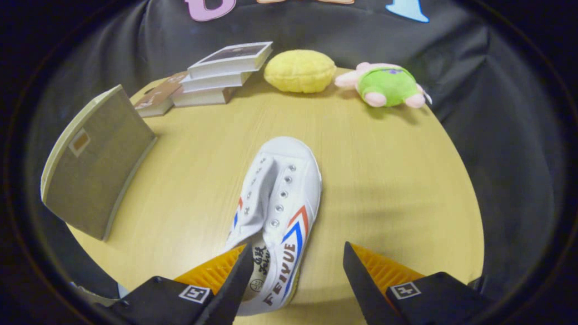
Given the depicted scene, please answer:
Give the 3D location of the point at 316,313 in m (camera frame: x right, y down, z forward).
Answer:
(0.027, 0.190, 0.131)

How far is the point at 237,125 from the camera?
33.6 centimetres

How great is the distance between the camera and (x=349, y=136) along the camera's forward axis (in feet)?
0.984

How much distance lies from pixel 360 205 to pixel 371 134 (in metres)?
0.157

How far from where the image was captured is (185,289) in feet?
0.199

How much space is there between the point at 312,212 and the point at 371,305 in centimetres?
12.8

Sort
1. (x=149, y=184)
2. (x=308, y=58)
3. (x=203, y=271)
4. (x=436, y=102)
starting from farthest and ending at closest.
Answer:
(x=436, y=102) → (x=308, y=58) → (x=149, y=184) → (x=203, y=271)

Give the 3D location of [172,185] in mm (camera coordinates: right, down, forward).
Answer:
(-193, 38, 256)

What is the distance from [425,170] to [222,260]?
0.318 metres

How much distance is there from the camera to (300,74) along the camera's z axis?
346 mm

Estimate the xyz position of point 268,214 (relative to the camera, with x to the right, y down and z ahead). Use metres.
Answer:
(-0.022, 0.060, 0.180)

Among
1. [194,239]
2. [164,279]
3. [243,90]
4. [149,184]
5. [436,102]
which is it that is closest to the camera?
[164,279]

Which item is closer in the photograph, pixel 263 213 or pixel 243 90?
pixel 263 213

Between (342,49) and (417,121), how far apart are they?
46.5 cm

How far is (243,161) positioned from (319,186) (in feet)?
0.428

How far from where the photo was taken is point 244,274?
0.352 feet

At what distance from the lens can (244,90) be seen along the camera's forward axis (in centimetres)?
42.8

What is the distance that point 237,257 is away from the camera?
0.116m

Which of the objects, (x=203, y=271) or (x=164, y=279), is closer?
(x=164, y=279)

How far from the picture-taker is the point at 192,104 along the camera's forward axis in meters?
0.394

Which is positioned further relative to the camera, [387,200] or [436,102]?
[436,102]

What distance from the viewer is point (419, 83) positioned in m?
0.529

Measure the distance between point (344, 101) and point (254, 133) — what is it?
0.217 m
